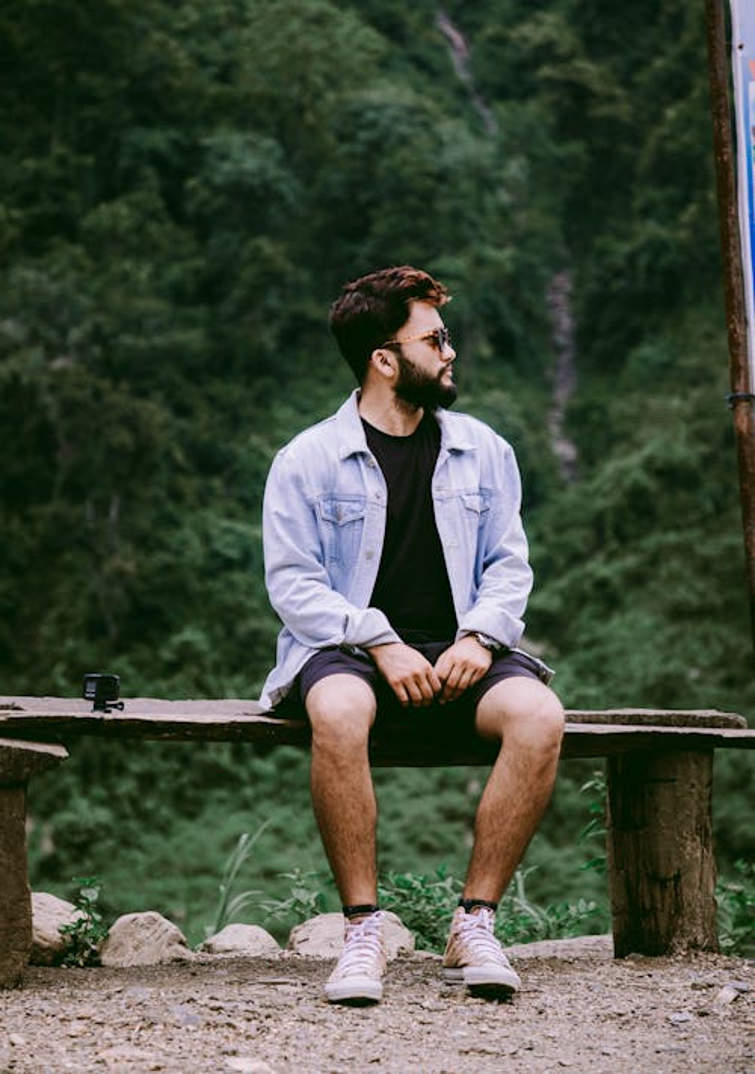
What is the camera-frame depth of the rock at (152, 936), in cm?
351.6
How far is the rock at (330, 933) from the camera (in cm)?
369.9
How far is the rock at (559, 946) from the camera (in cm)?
378.7
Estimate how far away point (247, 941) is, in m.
3.824
